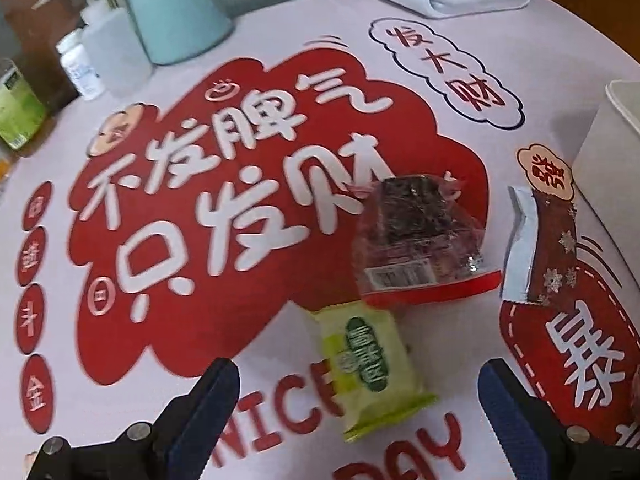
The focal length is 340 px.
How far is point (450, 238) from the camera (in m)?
0.197
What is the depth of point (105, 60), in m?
0.249
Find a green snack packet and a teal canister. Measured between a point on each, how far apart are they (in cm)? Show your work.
Green snack packet: at (377, 384), depth ≈ 15.7 cm
Teal canister: at (181, 21), depth ≈ 26.3 cm
Difference across the image ≈ 39.1 cm
Depth difference = 26.3 - 15.7 = 10.6 cm
Distance = √(difference across the image² + depth difference²) = √(39.1² + 10.6²) = 40.5 cm
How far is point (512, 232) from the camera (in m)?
0.206
